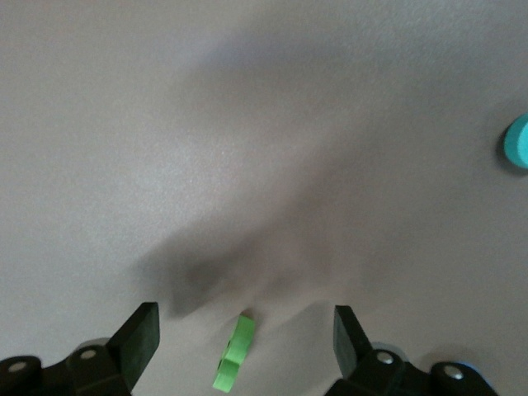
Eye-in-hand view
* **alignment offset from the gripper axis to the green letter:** 0.4 centimetres left / 0.6 centimetres down.
